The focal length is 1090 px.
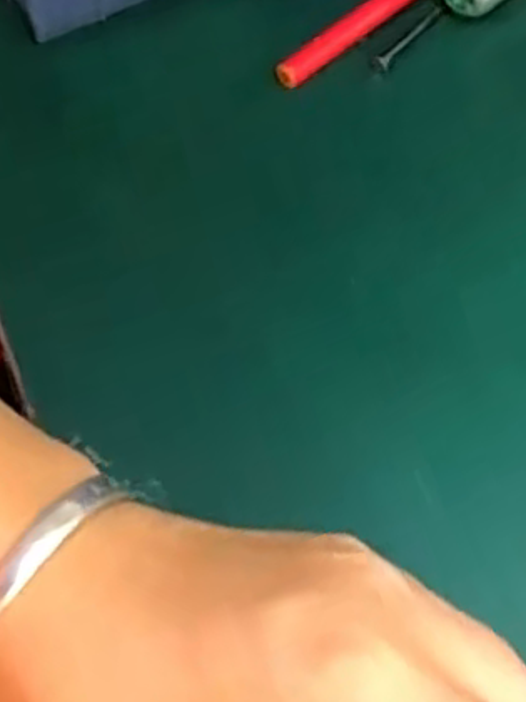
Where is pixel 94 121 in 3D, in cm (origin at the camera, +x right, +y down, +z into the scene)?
(-5.6, -7.6, 35.5)

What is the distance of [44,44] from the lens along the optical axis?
367 millimetres

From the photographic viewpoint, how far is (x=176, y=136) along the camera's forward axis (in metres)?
0.355

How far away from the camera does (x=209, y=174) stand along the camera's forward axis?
0.352 metres

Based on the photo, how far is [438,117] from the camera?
0.358 meters

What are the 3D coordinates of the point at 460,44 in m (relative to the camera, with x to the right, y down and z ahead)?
(0.069, -0.107, 0.370)

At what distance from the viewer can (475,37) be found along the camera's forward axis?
0.373 meters

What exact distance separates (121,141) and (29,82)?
3.9 centimetres

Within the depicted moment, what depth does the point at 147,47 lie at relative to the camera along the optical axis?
0.371 m

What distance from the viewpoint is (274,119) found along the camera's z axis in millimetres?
359

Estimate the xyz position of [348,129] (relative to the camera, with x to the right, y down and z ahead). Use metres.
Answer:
(0.028, -0.074, 0.355)

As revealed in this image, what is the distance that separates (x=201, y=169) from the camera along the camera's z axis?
0.353 meters

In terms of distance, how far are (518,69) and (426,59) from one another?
3.3 centimetres

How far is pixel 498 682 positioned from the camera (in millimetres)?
226
